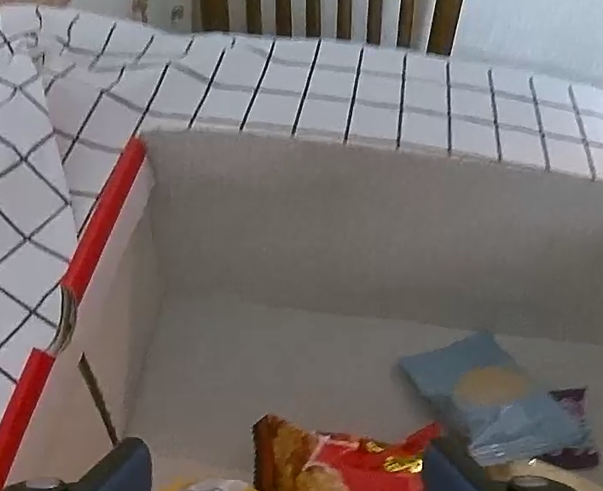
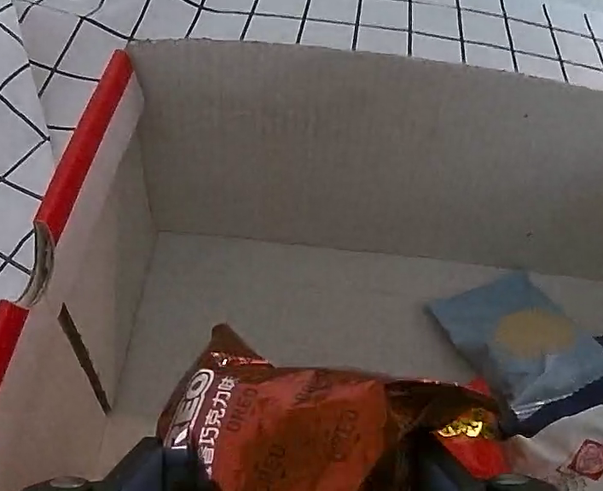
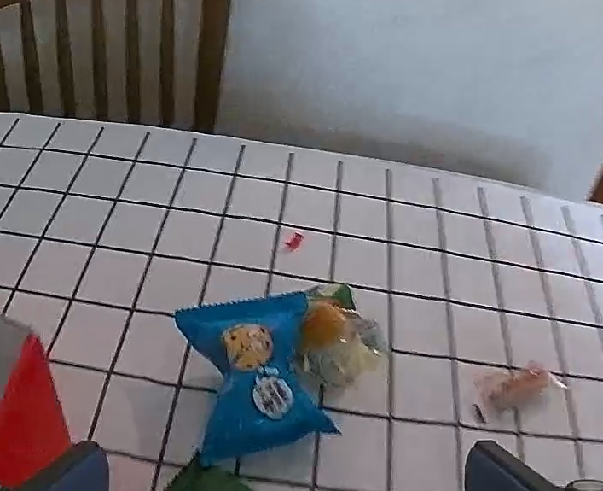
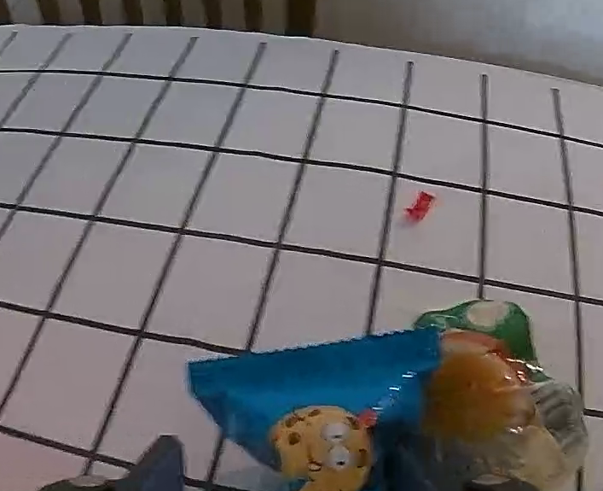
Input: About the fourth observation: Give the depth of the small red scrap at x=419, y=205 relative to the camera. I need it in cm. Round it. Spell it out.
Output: twenty-five centimetres
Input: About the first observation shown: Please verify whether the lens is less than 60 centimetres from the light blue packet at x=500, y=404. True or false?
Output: true
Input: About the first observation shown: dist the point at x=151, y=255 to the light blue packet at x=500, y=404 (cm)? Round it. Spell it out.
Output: eighteen centimetres
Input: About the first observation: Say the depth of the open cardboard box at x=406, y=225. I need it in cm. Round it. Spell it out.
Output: thirty centimetres
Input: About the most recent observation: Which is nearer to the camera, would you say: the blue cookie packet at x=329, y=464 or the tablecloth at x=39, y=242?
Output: the blue cookie packet
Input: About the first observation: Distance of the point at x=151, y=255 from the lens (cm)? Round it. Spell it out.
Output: thirty-one centimetres
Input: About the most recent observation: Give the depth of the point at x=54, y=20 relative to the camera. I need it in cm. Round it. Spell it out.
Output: seventy-three centimetres
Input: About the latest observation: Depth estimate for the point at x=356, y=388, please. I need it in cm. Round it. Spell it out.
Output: sixteen centimetres
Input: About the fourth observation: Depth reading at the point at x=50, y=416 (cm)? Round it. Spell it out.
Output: nineteen centimetres
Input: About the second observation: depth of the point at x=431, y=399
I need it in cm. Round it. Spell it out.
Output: thirteen centimetres
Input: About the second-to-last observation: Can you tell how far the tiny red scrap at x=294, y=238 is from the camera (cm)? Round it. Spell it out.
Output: forty-three centimetres
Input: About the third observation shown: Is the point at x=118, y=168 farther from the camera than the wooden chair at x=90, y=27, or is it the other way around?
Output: the wooden chair at x=90, y=27
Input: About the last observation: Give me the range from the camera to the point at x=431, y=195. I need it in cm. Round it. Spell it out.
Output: twenty-five centimetres
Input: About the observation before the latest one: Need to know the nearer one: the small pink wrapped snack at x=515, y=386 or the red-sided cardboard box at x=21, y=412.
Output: the red-sided cardboard box
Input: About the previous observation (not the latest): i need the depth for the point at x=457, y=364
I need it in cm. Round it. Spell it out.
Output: thirty-seven centimetres
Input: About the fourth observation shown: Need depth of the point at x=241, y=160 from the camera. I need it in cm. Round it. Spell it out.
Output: twenty-seven centimetres
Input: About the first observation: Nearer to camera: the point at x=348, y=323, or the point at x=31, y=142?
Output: the point at x=348, y=323
